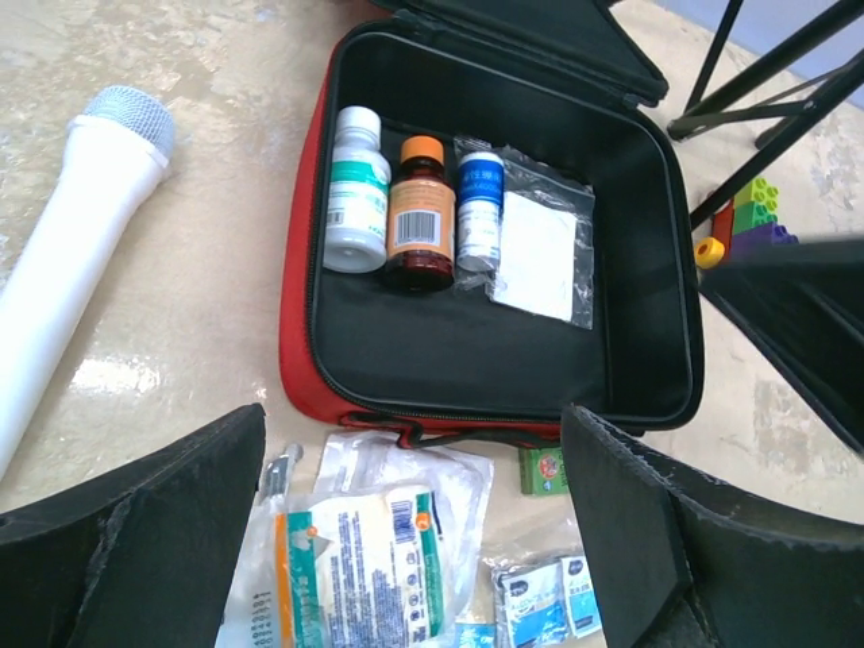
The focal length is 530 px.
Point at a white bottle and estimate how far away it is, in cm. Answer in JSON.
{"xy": [355, 242], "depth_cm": 29.8}
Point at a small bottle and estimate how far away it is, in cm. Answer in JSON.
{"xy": [421, 222], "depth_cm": 31.7}
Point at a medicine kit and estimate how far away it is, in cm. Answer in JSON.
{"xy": [544, 80], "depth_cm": 34.5}
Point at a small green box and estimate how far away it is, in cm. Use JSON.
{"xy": [542, 466], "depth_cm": 35.1}
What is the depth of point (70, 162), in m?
0.260
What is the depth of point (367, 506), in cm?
29.0
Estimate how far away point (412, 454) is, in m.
0.314
